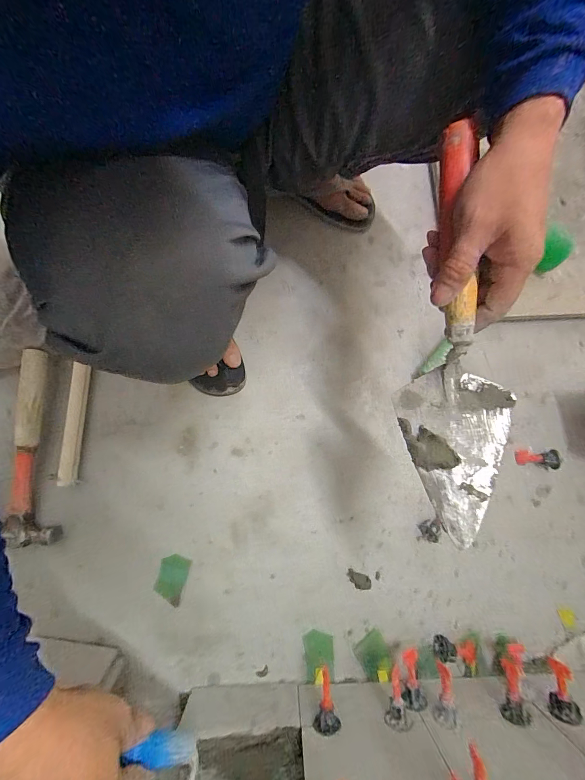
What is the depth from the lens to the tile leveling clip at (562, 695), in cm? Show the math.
Opposite edges: (552, 656), (568, 725)
Real span across the line of sight ≈ 8.8 cm
Span in the image = sqrt((568 - 552)^2 + (725 - 656)^2) = 71 px
Focal length ≈ 320 px
Distance = focal length * real span / span in the image = 320 * 8.8 / 71 = 39.7 cm
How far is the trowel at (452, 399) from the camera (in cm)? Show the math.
Opposite edges: (460, 122), (465, 548)
Real span across the line of sight ≈ 39.5 cm
Span in the image = sqrt((465 - 460)^2 + (548 - 122)^2) = 426 px
Distance = focal length * real span / span in the image = 320 * 39.5 / 426 = 29.7 cm
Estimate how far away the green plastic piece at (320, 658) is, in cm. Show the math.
Opposite edges: (310, 630), (313, 681)
Real span across the line of sight ≈ 7.4 cm
Span in the image = sqrt((313 - 310)^2 + (681 - 630)^2) = 51 px
Distance = focal length * real span / span in the image = 320 * 7.4 / 51 = 46.4 cm
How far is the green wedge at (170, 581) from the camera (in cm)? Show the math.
Opposite edges: (181, 556), (167, 602)
Real span across the line of sight ≈ 7.4 cm
Span in the image = sqrt((181 - 167)^2 + (602 - 556)^2) = 48 px
Distance = focal length * real span / span in the image = 320 * 7.4 / 48 = 49.3 cm
